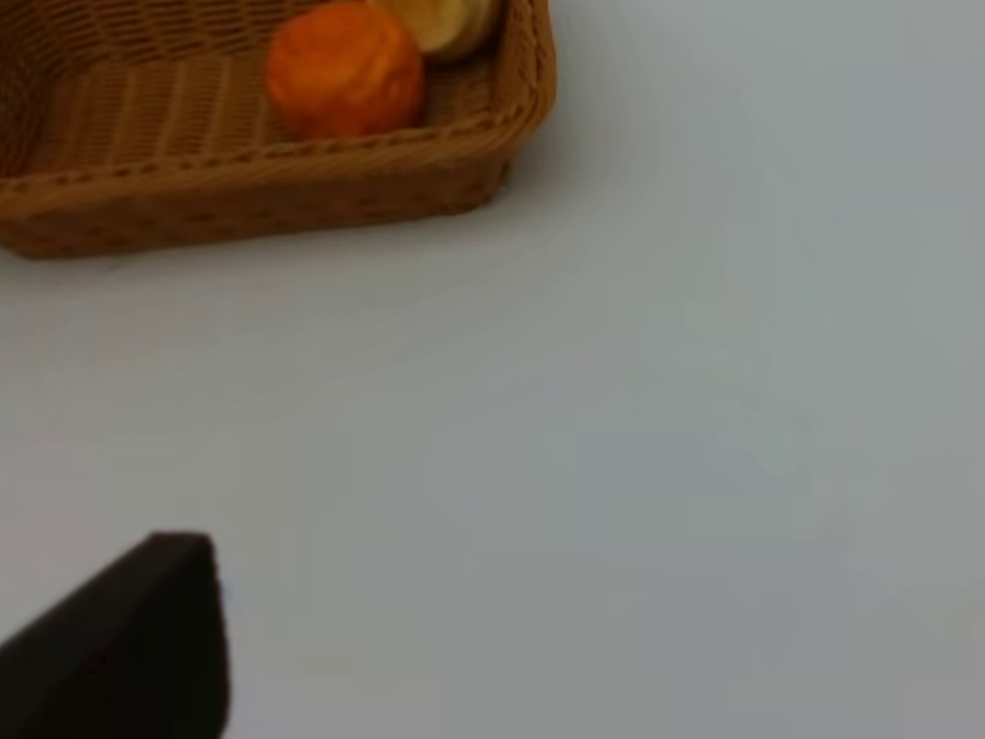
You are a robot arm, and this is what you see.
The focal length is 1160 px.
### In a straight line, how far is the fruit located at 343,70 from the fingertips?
444 millimetres

